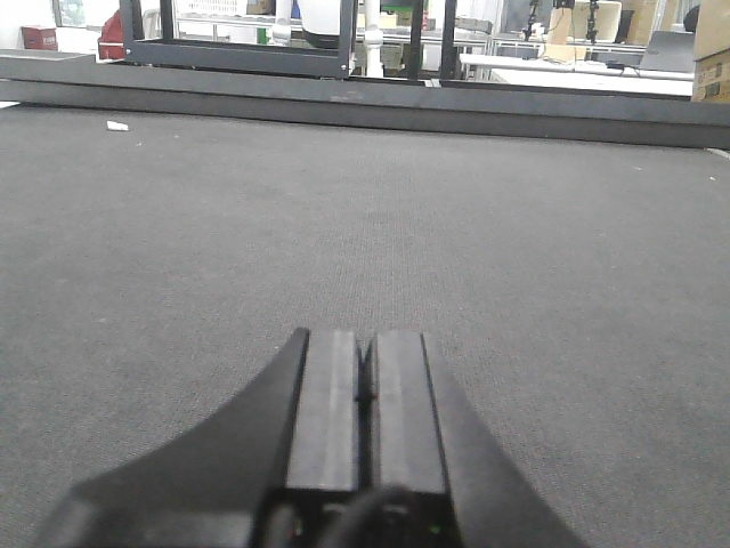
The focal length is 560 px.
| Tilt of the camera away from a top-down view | 64° |
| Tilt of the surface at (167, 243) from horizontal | 0° |
